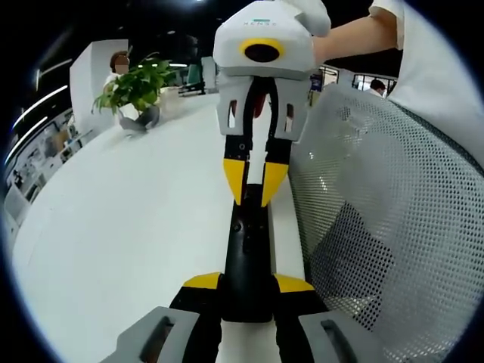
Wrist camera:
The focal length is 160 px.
Input: Which one is less deep in the scene, the surface at [148, 165] or the white table at pixel [128, 227]?
Output: The white table at pixel [128, 227]
Input: Where along the depth axis is the surface at [158, 249], counting from the camera?
Output: 14.3 cm
Input: What's nearer the camera in this picture, the surface at [192, 111] or the surface at [178, 245]?
Output: The surface at [178, 245]
